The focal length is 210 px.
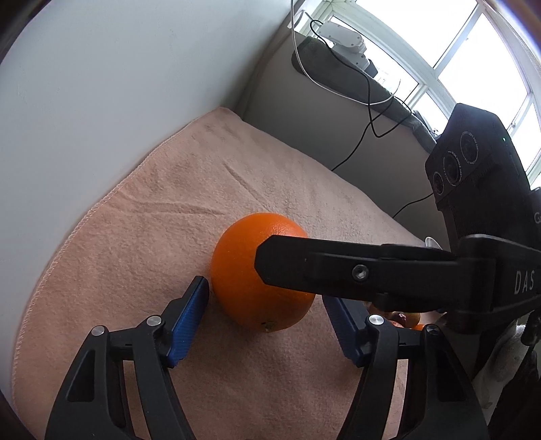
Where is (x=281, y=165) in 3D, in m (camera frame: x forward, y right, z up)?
(0.263, 0.019, 0.077)

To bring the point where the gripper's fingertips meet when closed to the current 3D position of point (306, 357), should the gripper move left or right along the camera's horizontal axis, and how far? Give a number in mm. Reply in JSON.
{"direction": "right", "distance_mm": 28}

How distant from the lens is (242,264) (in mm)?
101

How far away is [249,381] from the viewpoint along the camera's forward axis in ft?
0.32

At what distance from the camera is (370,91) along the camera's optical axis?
33.1 centimetres

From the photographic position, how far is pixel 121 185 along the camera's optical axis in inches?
5.03

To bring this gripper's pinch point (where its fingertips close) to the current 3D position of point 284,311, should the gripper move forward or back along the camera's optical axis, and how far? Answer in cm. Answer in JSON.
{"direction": "back", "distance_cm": 3.5}

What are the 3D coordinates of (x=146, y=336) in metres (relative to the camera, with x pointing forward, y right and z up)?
(0.063, -0.047, -0.044)

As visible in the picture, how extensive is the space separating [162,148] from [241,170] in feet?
0.28

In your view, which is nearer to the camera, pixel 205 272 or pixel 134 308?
pixel 134 308

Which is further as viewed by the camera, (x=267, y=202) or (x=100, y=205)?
(x=267, y=202)

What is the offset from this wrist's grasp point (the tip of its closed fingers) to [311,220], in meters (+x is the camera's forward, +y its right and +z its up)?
(0.092, 0.049, 0.039)

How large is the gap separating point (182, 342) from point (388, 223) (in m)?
0.38

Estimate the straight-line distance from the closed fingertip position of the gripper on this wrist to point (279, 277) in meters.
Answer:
0.06

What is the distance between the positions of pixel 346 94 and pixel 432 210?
0.43m

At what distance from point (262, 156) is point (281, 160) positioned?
0.03m

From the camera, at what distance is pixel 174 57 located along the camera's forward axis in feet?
0.34

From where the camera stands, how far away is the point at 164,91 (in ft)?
0.41

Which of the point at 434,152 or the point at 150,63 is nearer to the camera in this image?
the point at 150,63

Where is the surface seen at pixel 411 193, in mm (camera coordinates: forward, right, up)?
(464, 399, 86)

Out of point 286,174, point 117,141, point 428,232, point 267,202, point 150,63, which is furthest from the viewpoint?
point 428,232

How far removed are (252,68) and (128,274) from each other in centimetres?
41.1

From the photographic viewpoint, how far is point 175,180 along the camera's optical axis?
0.16 m

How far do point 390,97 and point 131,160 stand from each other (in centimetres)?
48.0

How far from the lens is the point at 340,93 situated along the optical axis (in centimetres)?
35.1

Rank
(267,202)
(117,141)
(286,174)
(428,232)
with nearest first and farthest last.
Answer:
(117,141)
(267,202)
(286,174)
(428,232)

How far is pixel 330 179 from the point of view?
30.9 centimetres
